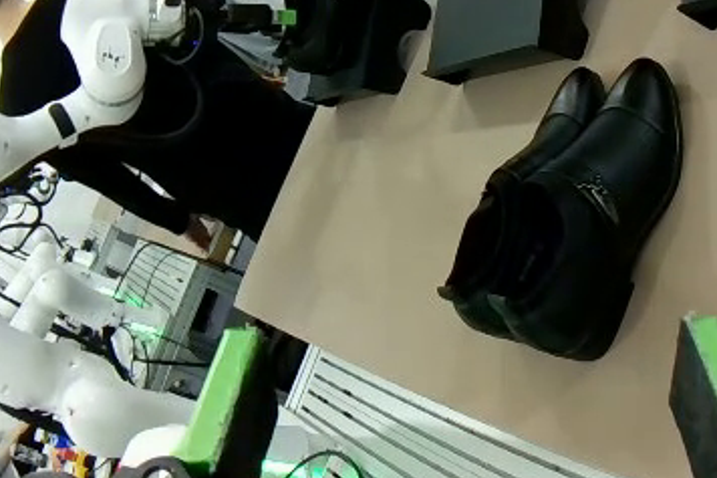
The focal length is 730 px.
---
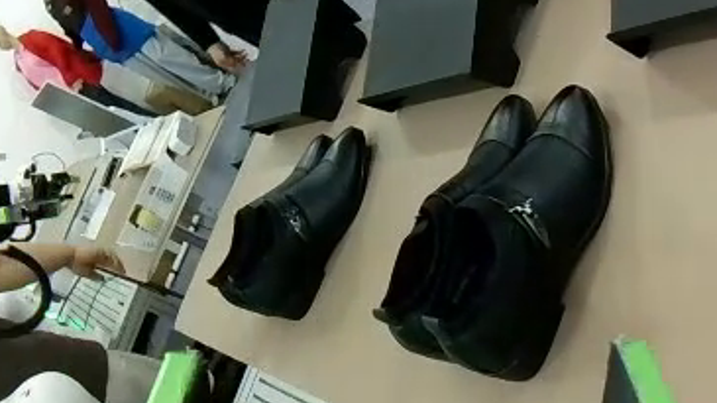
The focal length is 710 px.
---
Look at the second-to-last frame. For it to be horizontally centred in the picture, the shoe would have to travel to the left.
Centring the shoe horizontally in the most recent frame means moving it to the left.
